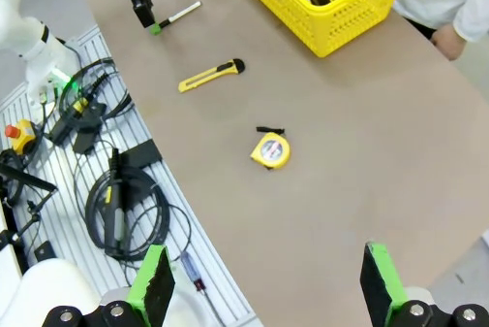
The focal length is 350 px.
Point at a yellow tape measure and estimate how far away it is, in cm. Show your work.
Location: (273, 151)
Opposite edges: (268, 168), (273, 129)
Size in pixels = sqrt((273 - 268)^2 + (168 - 129)^2) = 39 px
Real size ≈ 7.1 cm
Depth = focal length * real size / size in pixels = 350 * 7.1 / 39 = 63.7 cm
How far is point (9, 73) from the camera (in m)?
2.082
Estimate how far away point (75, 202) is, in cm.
82.4
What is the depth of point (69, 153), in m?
0.878
